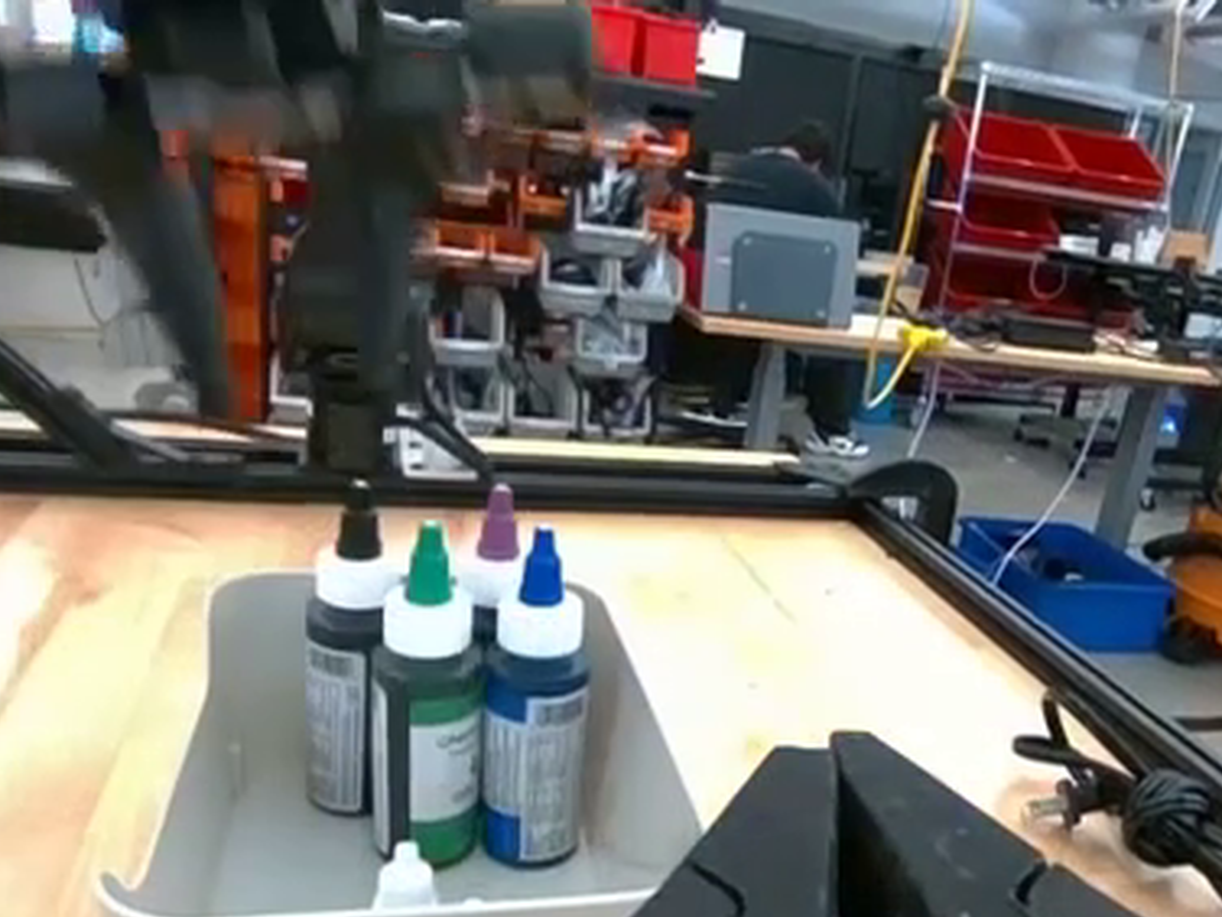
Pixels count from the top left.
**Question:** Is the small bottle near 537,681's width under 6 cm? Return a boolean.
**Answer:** true

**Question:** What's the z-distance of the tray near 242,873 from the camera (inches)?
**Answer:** 13.6 in

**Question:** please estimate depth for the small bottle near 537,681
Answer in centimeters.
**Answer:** 33.8 cm

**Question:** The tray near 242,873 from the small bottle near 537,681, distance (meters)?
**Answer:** 0.119 m

